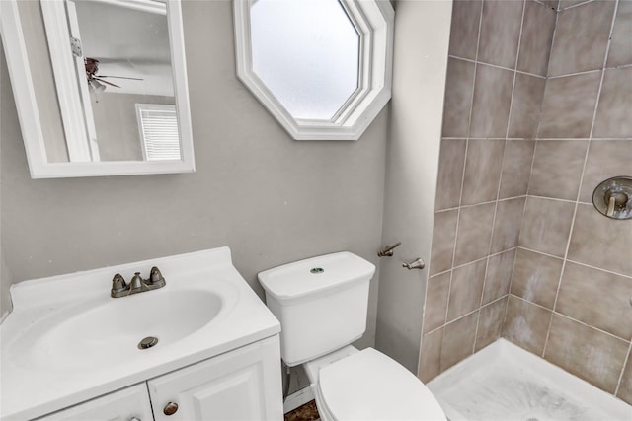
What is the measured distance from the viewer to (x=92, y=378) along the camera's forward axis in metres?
0.64

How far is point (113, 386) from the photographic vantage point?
2.12ft

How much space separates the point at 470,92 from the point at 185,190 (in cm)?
118

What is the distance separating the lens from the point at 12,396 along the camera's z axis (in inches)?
23.4

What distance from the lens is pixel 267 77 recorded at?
121 cm

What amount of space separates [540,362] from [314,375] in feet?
4.34

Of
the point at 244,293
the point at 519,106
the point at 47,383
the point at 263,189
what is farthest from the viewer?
the point at 519,106

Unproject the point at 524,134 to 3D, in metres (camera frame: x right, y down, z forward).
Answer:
(1.03, -0.37, 1.50)

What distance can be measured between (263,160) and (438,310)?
1060mm

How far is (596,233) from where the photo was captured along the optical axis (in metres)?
1.41

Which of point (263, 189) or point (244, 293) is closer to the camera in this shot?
point (244, 293)

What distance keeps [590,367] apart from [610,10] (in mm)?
1624

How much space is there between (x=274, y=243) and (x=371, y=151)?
2.04 feet

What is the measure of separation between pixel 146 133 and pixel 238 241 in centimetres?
49

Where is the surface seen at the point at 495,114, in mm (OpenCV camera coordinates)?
(790, -422, 1348)

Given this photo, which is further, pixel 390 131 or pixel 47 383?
pixel 390 131

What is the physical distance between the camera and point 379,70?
1379 mm

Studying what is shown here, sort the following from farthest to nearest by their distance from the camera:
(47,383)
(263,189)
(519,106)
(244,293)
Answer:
(519,106) → (263,189) → (244,293) → (47,383)

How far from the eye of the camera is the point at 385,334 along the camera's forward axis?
5.40ft

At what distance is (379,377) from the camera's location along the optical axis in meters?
1.12

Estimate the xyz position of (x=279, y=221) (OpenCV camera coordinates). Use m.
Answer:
(-0.15, 0.05, 1.28)

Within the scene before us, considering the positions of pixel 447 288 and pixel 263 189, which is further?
pixel 447 288

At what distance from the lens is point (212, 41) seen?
1.02 m
